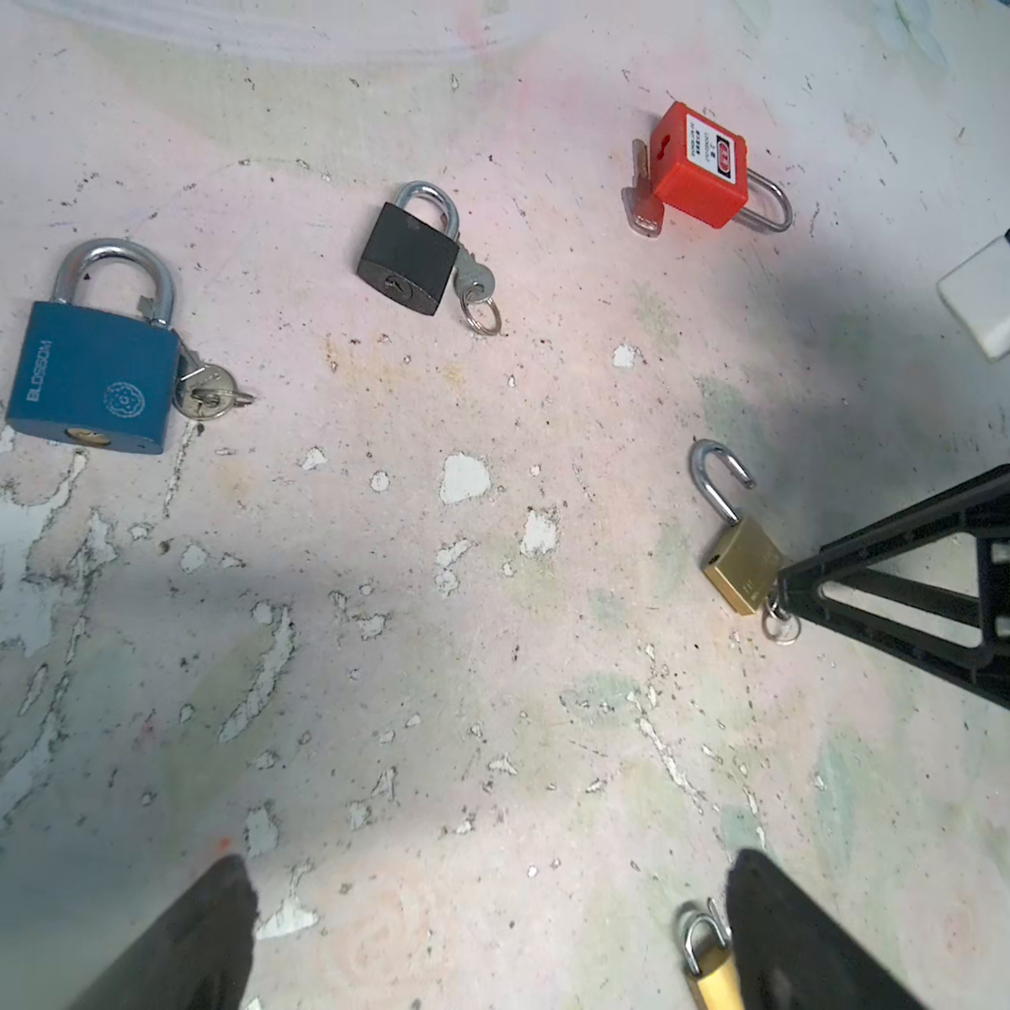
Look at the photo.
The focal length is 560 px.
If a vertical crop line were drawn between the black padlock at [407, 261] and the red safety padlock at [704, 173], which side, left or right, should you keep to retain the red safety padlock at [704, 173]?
right
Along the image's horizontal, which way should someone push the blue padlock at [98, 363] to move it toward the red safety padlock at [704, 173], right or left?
right
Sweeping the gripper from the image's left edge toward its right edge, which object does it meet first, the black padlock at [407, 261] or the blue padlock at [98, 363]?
the blue padlock
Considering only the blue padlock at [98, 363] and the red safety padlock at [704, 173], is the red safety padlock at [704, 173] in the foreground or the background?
the background
